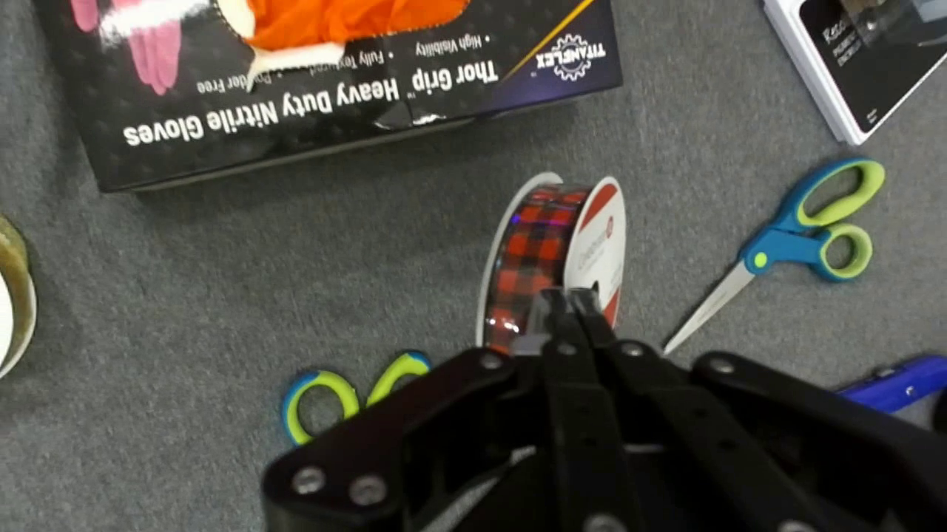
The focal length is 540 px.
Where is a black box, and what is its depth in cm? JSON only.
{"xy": [175, 130], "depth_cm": 22.3}
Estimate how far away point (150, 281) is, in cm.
28.0
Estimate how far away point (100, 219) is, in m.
0.27
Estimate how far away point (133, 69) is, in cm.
21.6
